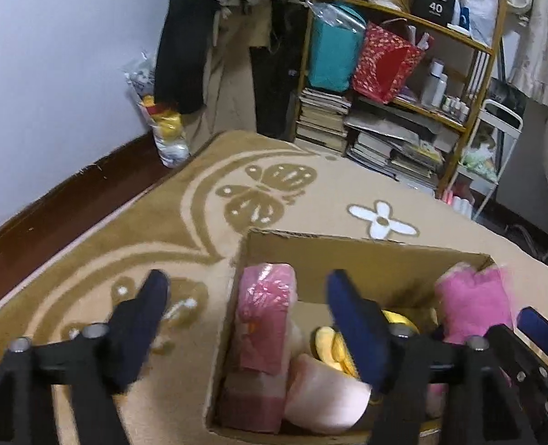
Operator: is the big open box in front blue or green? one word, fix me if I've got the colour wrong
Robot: Brown
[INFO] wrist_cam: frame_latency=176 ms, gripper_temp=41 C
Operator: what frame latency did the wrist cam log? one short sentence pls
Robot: The logged frame latency was 176 ms.
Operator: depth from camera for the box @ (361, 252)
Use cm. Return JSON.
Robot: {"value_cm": 22.2}
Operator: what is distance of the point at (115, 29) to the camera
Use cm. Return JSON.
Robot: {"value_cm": 72.8}
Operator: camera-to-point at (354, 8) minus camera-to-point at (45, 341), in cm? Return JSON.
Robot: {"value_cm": 54.8}
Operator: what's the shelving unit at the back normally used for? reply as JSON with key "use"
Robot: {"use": "storing and displaying household items"}
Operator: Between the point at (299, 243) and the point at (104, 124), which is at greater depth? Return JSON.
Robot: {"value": "point at (104, 124)"}
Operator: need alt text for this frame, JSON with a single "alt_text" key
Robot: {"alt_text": "Black gripper fingers around an open cardboard box of assorted items on a patterned beige cover, with a cluttered shelf behind"}
